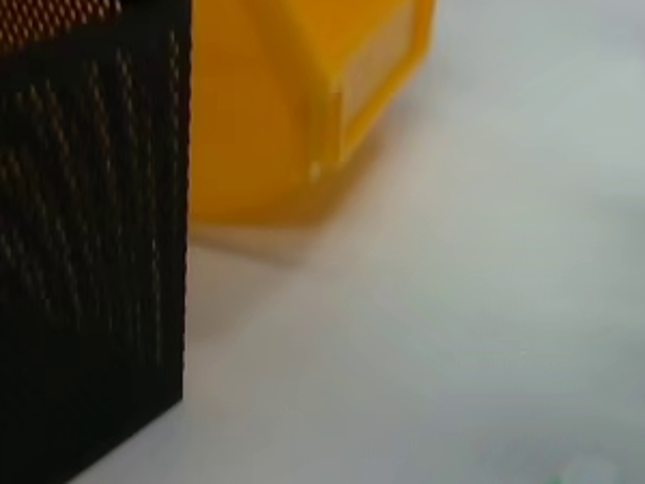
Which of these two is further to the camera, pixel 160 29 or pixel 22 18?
pixel 22 18

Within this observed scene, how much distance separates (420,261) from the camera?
1.333 ft

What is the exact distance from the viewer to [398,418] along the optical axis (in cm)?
33.6

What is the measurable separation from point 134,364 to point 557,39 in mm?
338

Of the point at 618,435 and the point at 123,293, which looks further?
the point at 618,435

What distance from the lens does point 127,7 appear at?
292 mm

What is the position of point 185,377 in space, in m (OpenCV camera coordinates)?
(-0.035, 0.035, 0.345)

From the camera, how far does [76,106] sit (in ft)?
0.853

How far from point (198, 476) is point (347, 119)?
135 millimetres

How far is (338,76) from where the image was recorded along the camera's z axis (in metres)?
0.374

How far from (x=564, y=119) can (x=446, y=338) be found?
17.1cm

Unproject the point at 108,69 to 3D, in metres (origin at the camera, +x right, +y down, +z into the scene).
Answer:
(-0.042, -0.034, 0.264)

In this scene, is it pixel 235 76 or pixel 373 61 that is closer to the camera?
pixel 235 76

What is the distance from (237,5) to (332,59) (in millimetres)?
32

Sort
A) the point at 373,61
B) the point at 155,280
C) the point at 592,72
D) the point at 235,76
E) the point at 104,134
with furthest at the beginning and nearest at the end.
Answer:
1. the point at 592,72
2. the point at 373,61
3. the point at 235,76
4. the point at 155,280
5. the point at 104,134

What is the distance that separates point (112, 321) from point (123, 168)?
1.47 inches

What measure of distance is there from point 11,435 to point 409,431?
0.329 ft

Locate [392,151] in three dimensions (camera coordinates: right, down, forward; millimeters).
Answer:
(25, -33, 474)

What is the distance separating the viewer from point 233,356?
14.00 inches

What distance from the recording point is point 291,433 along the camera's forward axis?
12.90 inches

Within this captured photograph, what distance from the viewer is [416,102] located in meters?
0.515

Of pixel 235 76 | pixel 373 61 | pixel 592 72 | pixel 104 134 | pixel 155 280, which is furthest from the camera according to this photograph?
pixel 592 72

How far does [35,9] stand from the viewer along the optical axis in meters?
0.307
